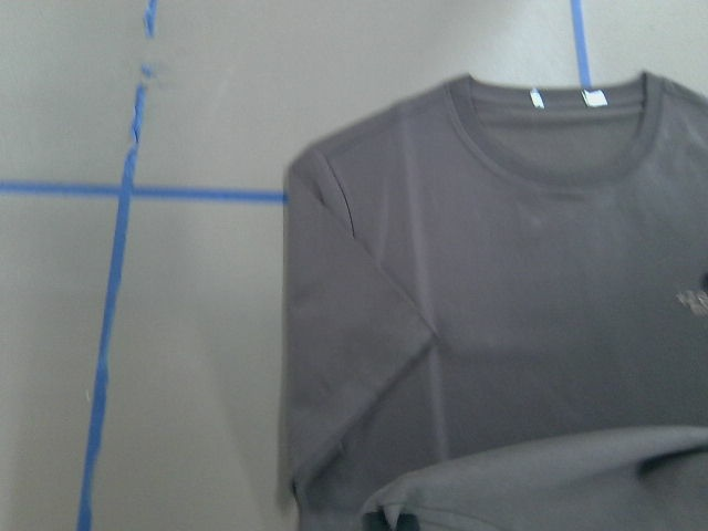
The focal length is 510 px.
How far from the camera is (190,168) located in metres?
0.43

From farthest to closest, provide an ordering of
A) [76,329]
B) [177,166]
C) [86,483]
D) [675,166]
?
[675,166] → [177,166] → [76,329] → [86,483]

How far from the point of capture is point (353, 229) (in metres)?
0.43

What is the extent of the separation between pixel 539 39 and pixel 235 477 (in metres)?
0.46

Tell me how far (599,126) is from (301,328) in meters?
0.32

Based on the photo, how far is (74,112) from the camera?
435 millimetres

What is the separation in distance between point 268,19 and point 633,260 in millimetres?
384

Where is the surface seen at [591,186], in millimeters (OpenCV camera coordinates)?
(207, -72, 449)

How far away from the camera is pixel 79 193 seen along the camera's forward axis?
0.42 m

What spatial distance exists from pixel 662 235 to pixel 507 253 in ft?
0.46

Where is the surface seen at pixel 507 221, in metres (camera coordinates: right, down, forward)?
(0.129, -0.040, 0.436)

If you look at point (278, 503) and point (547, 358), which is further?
point (547, 358)

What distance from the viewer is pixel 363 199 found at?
432mm

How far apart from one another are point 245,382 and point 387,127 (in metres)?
0.24

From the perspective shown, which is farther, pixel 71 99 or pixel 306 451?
pixel 71 99

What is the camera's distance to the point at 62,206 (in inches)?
16.38

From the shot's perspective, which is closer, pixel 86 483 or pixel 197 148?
pixel 86 483

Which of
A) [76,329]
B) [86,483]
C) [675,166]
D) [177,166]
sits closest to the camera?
[86,483]

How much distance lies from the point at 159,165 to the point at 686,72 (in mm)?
489

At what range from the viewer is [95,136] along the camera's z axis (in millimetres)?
431

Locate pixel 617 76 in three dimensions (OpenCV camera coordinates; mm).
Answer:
(245, -178, 477)

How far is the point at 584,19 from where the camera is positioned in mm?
489

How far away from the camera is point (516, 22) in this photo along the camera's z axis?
483 mm
